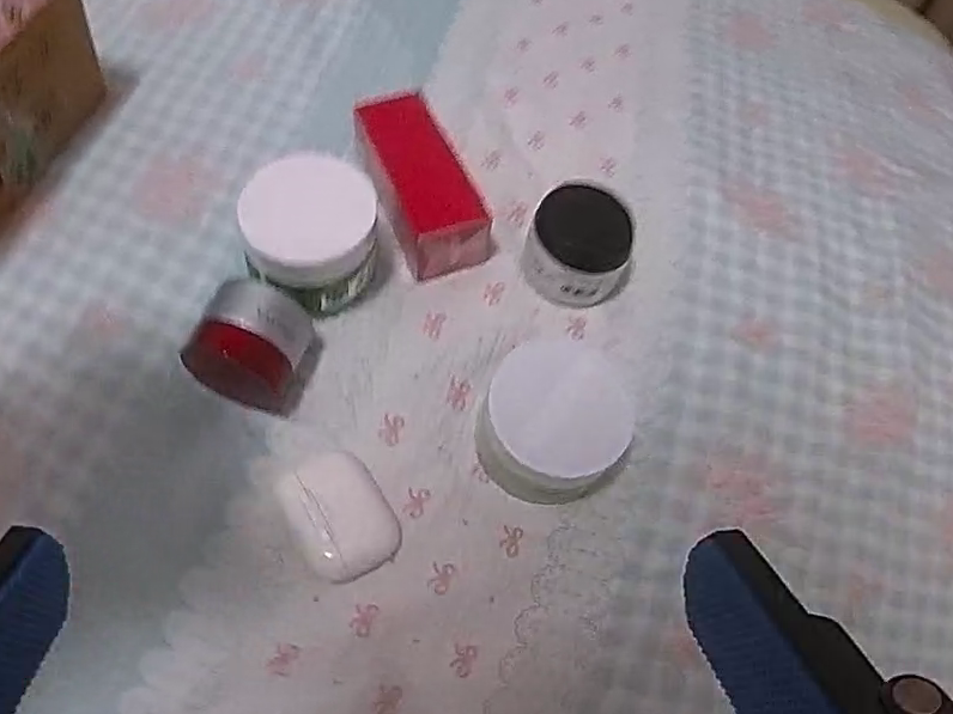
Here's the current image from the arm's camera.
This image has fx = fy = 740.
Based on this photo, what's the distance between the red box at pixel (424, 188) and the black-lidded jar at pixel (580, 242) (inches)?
approx. 3.2 inches
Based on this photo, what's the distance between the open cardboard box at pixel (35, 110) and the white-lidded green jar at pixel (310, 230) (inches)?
approx. 7.5 inches
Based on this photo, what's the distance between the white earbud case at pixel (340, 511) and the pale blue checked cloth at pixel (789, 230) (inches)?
approx. 12.6 inches
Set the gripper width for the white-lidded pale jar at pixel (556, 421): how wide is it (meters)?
approx. 0.065 meters
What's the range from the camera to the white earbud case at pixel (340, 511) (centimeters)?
approx. 30.9 centimeters
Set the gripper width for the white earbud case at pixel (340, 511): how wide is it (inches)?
approx. 1.7 inches
